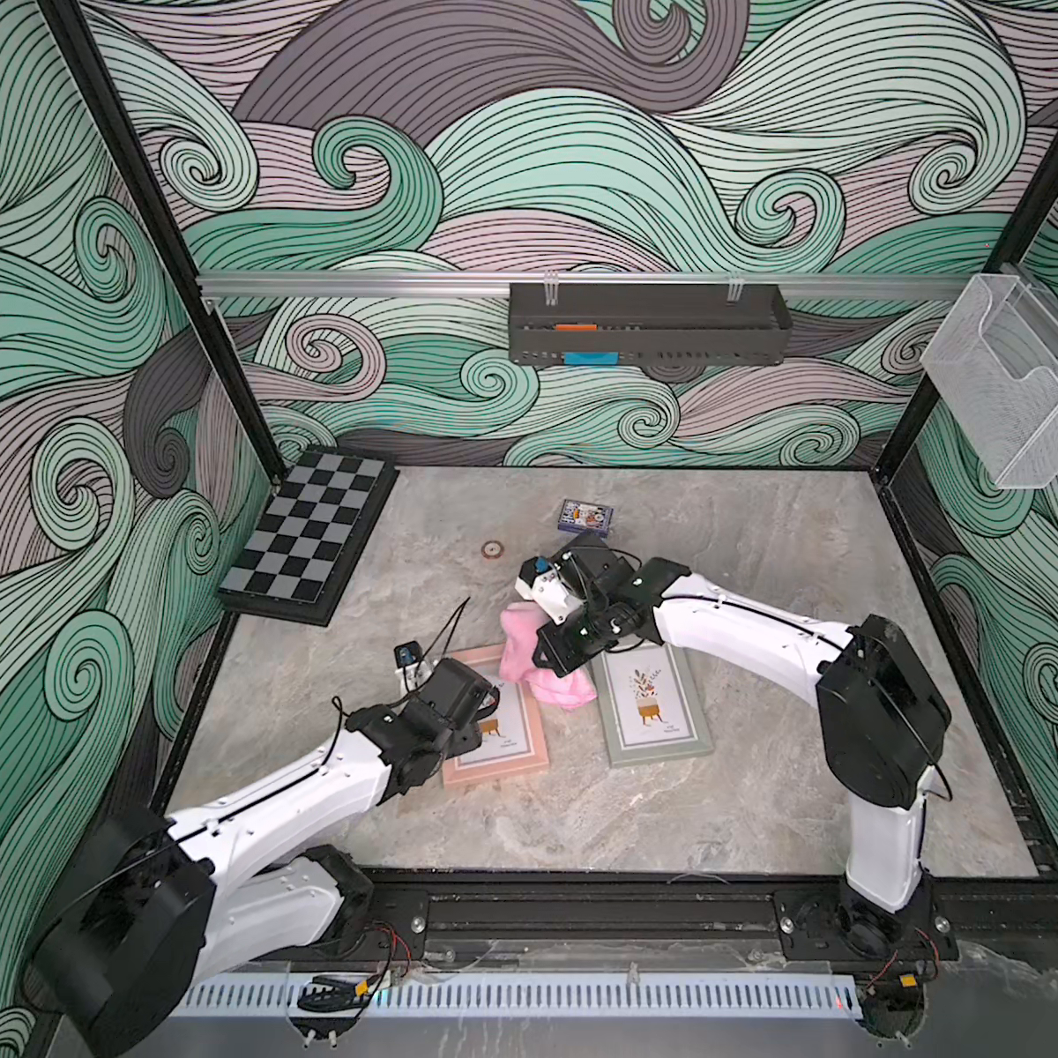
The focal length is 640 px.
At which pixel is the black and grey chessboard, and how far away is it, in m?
(296, 564), 1.046 m
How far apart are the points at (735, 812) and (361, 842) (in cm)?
48.3
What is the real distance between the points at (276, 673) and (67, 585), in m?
0.307
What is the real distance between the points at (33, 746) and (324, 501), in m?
0.558
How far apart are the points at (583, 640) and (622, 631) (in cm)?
11.7
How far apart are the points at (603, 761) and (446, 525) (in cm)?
50.0
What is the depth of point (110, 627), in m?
0.813
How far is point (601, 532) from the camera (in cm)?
112.6
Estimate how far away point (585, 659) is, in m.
0.793
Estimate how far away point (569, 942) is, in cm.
73.9
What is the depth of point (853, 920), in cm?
65.3
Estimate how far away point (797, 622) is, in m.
0.551
